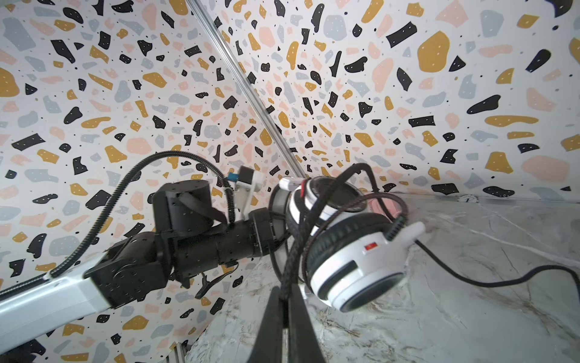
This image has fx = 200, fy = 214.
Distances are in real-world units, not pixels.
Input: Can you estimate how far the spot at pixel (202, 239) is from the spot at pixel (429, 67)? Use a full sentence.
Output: The straight-line distance between the spot at pixel (429, 67) and the spot at pixel (202, 239) is 0.517m.
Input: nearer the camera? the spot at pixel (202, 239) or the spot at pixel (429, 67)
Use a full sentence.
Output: Between the spot at pixel (202, 239) and the spot at pixel (429, 67), the one closer to the camera is the spot at pixel (202, 239).
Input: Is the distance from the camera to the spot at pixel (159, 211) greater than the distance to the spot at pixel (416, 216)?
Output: no
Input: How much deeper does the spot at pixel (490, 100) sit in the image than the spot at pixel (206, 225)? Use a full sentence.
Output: The extra depth of the spot at pixel (490, 100) over the spot at pixel (206, 225) is 0.100m.
